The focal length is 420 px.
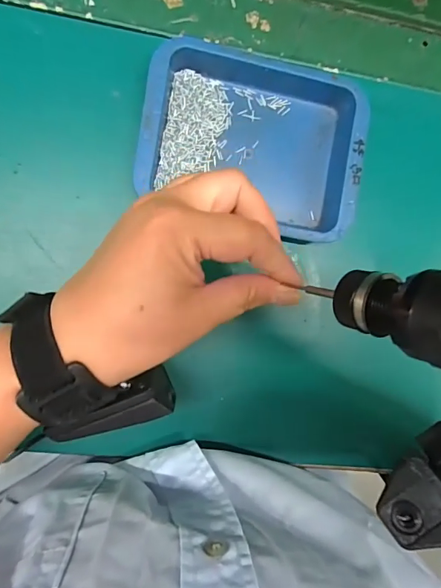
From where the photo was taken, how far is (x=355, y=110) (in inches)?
11.89

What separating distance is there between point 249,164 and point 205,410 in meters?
0.191

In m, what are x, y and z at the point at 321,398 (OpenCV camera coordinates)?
(0.080, 0.082, 0.329)

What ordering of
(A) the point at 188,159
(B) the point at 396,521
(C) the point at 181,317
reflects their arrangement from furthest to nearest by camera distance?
(A) the point at 188,159 > (C) the point at 181,317 > (B) the point at 396,521

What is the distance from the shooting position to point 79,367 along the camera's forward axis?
18.4 centimetres

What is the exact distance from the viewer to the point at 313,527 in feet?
0.751

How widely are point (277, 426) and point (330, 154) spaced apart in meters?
0.214

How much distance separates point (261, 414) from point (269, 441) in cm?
2.1

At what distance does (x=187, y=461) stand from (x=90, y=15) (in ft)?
1.020

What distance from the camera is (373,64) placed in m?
0.332

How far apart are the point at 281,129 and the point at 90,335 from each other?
0.724 feet

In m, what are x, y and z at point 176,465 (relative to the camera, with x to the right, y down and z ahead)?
(-0.029, 0.113, 0.276)

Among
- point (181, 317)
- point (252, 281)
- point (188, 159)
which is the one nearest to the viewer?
point (181, 317)

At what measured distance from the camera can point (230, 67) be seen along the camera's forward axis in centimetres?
30.4

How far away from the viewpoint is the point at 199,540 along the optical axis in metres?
0.200

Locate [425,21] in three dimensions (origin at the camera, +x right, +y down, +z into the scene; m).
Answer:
(0.170, -0.225, 0.346)

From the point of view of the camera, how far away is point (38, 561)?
185 millimetres

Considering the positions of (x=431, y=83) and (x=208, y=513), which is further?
(x=431, y=83)

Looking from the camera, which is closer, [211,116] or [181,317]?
[181,317]

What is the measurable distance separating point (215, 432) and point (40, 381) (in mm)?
171

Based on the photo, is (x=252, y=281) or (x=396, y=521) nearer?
(x=396, y=521)

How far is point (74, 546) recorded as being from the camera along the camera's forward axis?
0.634 ft

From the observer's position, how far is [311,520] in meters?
0.233
